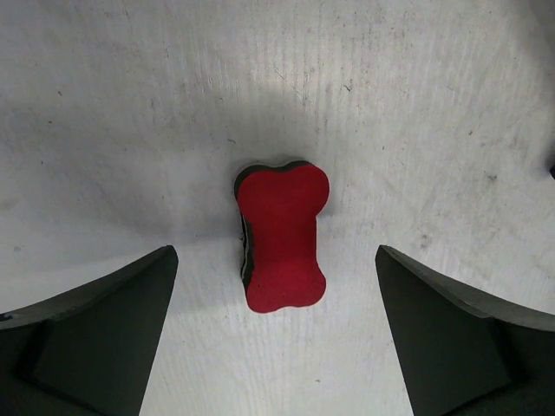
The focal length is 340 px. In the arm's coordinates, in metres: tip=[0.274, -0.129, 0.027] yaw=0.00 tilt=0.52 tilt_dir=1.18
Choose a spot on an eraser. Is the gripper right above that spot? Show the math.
Eraser: at (281, 236)
Where the gripper would land: (275, 251)
Error right in the picture ≈ 0.002 m
Error up in the picture ≈ 0.007 m
Picture right, in the arm's axes = (cos(yaw), sin(yaw)) = (cos(0.00), sin(0.00)) = (1.000, 0.000)
Picture up, in the arm's axes = (-sin(yaw), cos(yaw)) = (0.000, 1.000)
Move = error right × picture right + error up × picture up = 0.002 × (1.000, 0.000) + 0.007 × (0.000, 1.000) = (0.002, 0.007) m
Target = tip + move = (0.274, -0.129) + (0.002, 0.007) = (0.276, -0.122) m
Distance to move = √(0.002² + 0.007²) = 0.007 m
Lined up (within 0.02 m)? 0.007 < 0.02, so yes
